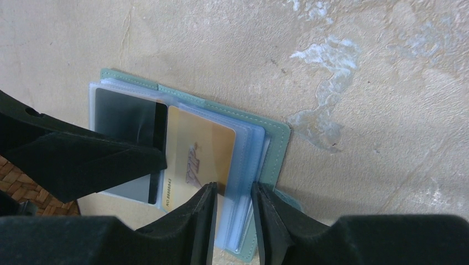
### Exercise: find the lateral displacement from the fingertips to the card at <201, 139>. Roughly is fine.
22 millimeters to the left, approximately.

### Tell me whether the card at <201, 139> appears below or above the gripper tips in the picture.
The card at <201, 139> appears above the gripper tips in the picture.

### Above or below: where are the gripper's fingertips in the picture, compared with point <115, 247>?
In the picture, the gripper's fingertips are above point <115, 247>.

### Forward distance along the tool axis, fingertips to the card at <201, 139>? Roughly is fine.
Roughly 33 millimeters ahead of the tips.

